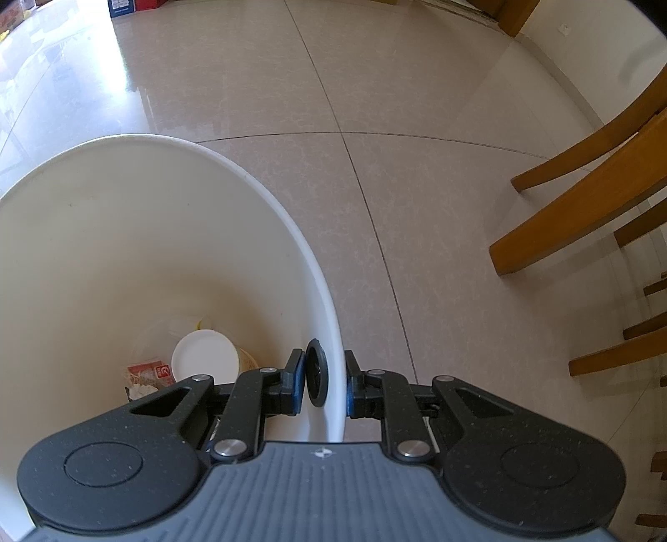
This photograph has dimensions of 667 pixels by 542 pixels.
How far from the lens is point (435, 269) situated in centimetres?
45.3

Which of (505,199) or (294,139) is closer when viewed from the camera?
(294,139)

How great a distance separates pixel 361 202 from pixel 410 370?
258mm

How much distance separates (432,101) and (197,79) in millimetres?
533

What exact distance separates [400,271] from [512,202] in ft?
1.148

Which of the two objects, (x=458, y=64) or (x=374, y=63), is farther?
(x=458, y=64)

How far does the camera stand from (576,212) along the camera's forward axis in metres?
0.304

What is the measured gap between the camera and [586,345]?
0.496m

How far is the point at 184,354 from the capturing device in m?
0.201

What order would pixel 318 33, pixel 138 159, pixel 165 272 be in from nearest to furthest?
pixel 138 159 < pixel 165 272 < pixel 318 33

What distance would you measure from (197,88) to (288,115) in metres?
0.205

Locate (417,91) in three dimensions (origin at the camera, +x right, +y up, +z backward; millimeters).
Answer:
(209, 463, -611)

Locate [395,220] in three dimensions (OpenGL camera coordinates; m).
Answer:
(0.102, 0.102, -0.465)

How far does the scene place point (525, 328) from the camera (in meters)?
0.461

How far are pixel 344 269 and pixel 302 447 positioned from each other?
0.368m

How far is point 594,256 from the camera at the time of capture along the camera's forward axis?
0.604 m

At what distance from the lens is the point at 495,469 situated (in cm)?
4.5

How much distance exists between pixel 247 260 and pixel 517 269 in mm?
481

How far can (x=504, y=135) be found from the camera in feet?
2.120

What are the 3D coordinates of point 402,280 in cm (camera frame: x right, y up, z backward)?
(10.3, 0.7, -43.2)

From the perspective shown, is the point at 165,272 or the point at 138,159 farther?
the point at 165,272

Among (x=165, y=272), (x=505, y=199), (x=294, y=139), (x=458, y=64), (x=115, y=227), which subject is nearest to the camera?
(x=115, y=227)

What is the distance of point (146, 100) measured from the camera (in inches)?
17.51
